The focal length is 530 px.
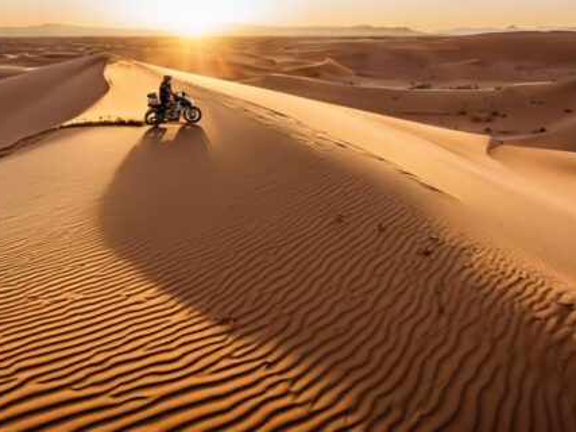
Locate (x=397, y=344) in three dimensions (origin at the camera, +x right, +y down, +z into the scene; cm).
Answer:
(74, 88, 369)

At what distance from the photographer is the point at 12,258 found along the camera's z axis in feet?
15.1

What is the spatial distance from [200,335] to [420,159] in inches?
262

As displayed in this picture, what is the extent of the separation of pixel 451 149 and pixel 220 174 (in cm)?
888

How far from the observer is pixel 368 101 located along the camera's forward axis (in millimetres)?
25637

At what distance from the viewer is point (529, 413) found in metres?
3.24

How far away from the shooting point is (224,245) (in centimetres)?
497

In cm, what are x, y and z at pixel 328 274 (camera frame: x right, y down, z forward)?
(34, 50, 453)

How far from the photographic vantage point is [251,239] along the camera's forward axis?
16.8 ft

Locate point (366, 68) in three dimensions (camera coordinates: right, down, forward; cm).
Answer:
(738, -1416, 5119)

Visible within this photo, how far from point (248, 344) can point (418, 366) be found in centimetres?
112

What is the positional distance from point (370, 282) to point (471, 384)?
1252 millimetres

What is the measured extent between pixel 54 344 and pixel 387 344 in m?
2.25

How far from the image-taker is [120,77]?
1886 centimetres

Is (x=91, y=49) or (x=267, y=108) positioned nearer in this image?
(x=267, y=108)

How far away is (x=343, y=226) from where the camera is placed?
545cm

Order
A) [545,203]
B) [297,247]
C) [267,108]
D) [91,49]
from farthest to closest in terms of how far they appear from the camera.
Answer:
[91,49]
[267,108]
[545,203]
[297,247]

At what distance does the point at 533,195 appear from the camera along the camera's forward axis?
941cm

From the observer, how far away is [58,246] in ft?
15.9

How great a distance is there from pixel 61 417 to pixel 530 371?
2.91 metres

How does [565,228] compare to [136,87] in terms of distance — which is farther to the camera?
[136,87]

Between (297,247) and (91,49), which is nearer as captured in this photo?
(297,247)

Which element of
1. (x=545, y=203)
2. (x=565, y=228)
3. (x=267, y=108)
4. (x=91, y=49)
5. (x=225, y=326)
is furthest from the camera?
(x=91, y=49)
